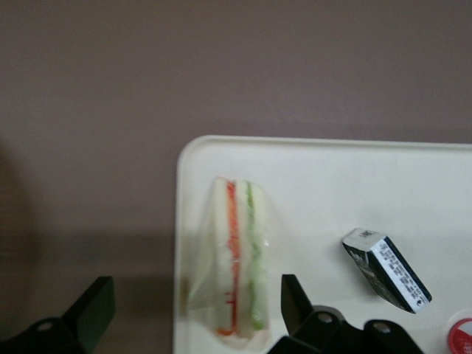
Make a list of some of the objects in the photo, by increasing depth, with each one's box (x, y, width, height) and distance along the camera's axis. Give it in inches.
- small black box: [342, 229, 90, 84]; 10.0 in
- wrapped sandwich: [189, 178, 79, 169]; 10.7 in
- white tray: [174, 136, 298, 218]; 12.2 in

